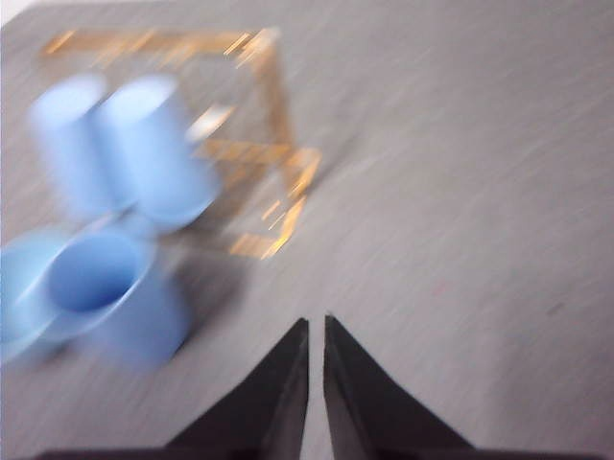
[request] Give me the depth of pixel (578, 409). Answer in a sentence.
[reply] Looking through the camera, pixel (578, 409) is about 301 millimeters away.
[request] what is distance of pixel (425, 301) to the camera
Answer in a sentence.
[reply] The estimated depth of pixel (425, 301) from the camera is 370 millimeters.
[request] Which is nearer to the camera, would you say: pixel (91, 126) or pixel (58, 307)? Answer in a sentence.
[reply] Checking pixel (91, 126) against pixel (58, 307), the one with less depth is pixel (58, 307).
[request] Find the distance between pixel (494, 264) and the camera. Answer in a sentence.
[reply] Seen from the camera, pixel (494, 264) lies at a depth of 380 millimeters.
[request] Along the viewing direction, how far away is pixel (471, 158)? Answer in a sentence.
[reply] Pixel (471, 158) lies at roughly 459 millimeters from the camera.
[request] What's the 3D distance pixel (425, 301) to pixel (1, 210)? Answer in a sentence.
[reply] The vector from pixel (425, 301) to pixel (1, 210) has a length of 521 millimeters.
[request] Is pixel (1, 210) more than 800 millimeters from where the picture was taken?
[reply] nope
